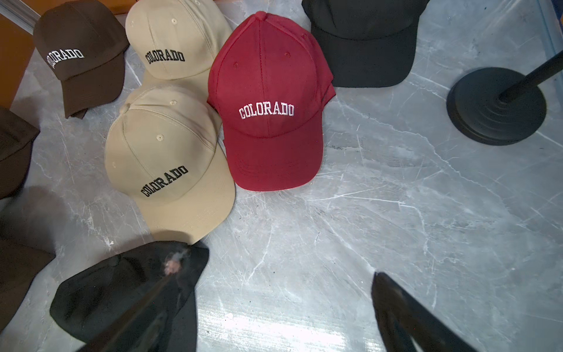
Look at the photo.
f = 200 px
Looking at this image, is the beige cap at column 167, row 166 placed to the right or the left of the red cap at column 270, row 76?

Left.

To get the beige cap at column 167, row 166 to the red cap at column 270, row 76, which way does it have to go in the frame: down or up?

Up.

